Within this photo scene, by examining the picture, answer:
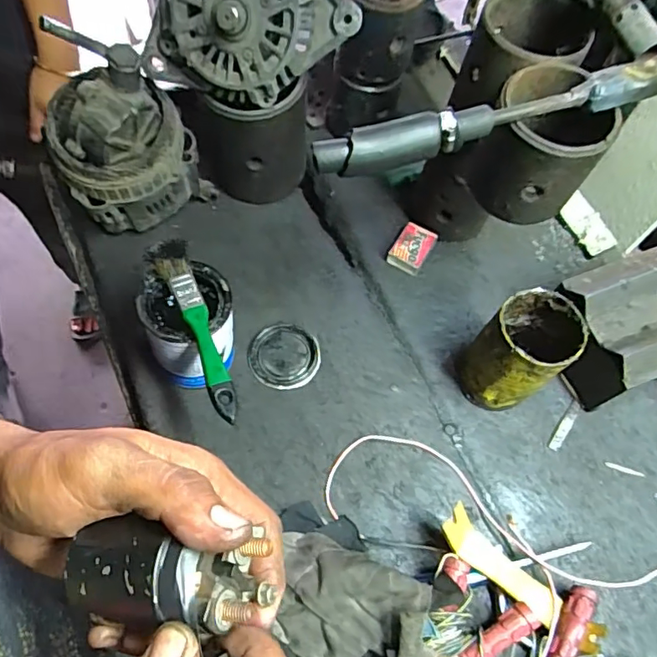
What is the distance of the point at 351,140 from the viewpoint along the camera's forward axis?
0.377m

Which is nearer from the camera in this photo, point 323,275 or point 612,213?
point 323,275

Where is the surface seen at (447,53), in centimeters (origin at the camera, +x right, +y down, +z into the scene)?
(15.2, -35.1, 76.3)

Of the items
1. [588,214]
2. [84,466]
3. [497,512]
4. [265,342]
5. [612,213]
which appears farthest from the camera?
[612,213]

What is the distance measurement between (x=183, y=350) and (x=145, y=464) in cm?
28.1

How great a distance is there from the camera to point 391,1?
55.0cm

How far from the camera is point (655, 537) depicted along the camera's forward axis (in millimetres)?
511

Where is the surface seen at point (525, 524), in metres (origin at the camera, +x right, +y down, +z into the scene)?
(0.188, 0.190, 0.505)

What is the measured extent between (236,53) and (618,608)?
2.002 feet

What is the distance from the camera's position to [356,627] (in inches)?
16.99

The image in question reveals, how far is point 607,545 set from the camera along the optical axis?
0.502 metres

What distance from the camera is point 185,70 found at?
53.4 centimetres

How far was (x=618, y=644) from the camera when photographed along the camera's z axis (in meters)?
0.464

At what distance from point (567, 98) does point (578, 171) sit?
0.164ft

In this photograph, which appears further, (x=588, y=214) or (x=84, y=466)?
(x=588, y=214)

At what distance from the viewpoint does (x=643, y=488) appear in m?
0.535

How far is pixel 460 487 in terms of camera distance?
51.7 centimetres

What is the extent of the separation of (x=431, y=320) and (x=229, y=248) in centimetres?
24.9

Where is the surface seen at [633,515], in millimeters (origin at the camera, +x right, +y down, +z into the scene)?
(298, 184, 521)

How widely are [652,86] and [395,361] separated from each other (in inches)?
11.88

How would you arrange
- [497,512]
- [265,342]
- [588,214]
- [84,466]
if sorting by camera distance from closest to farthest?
[84,466], [497,512], [265,342], [588,214]

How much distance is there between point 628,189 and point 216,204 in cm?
55.8

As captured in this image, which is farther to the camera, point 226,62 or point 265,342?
point 265,342
